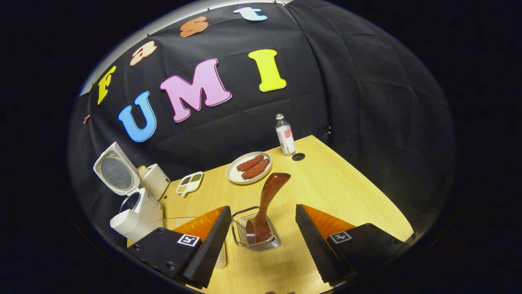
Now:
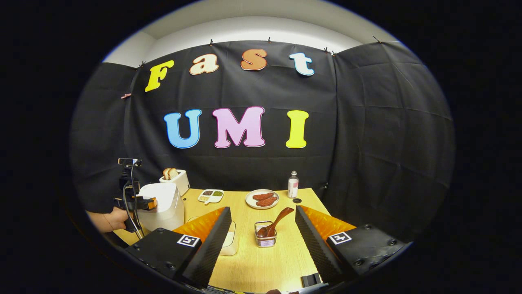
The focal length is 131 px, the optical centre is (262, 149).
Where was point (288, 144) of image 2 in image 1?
[262, 88]
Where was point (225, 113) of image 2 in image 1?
[173, 81]
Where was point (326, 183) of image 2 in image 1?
[328, 127]
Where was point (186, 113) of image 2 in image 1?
[136, 101]
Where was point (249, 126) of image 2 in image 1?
[205, 83]
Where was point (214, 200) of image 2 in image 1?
[192, 187]
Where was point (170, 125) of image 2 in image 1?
[126, 122]
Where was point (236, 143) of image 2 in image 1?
[197, 108]
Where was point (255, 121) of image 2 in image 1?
[210, 74]
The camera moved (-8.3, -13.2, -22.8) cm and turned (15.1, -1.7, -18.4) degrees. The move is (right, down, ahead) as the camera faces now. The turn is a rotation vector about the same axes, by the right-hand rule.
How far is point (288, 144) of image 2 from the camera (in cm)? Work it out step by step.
Same point in image 1: (262, 88)
Lens distortion: too large to triangulate
Estimated depth ≈ 92.9 cm
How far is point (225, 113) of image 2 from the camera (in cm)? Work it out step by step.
Same point in image 1: (173, 81)
Lens distortion: too large to triangulate
Estimated depth ≈ 85.0 cm
